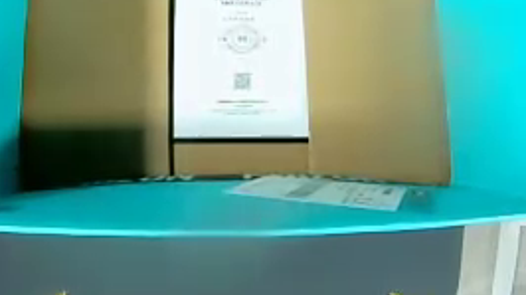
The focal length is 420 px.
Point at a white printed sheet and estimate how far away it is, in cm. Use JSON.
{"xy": [240, 44], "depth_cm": 34.7}
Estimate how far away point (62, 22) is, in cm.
34.3
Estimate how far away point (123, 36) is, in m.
0.345
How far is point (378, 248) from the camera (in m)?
0.352
